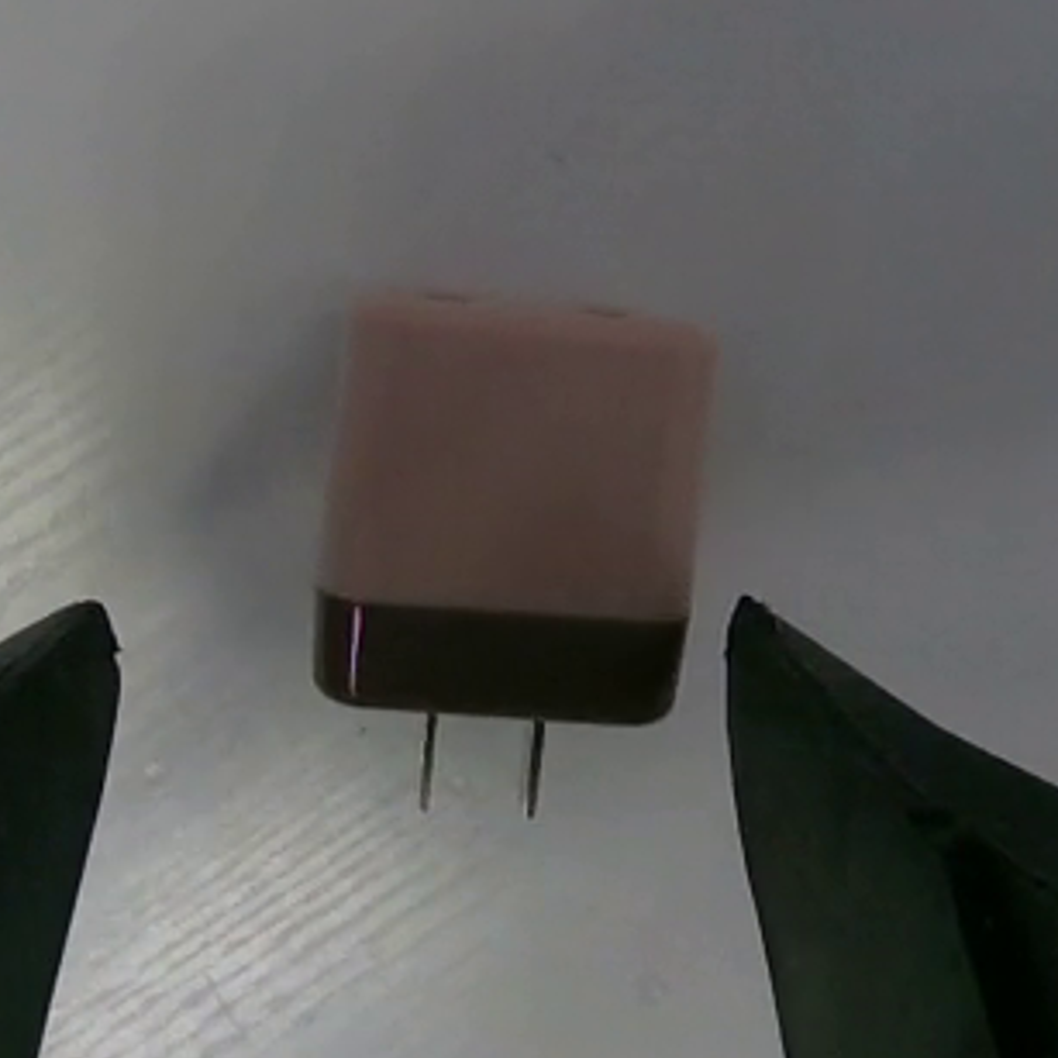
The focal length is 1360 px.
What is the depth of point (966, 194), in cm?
16.4
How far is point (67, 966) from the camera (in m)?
0.178
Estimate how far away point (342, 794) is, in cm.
17.5
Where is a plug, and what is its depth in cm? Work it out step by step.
Pixel: (515, 480)
Opposite edges: (492, 714), (533, 303)
Apparent size = √((533 − 492)² + (714 − 303)²) = 413 px
True size ≈ 4.3 cm
Depth = focal length × true size ÷ apparent size = 1360 × 4.3 ÷ 413 = 14.2 cm
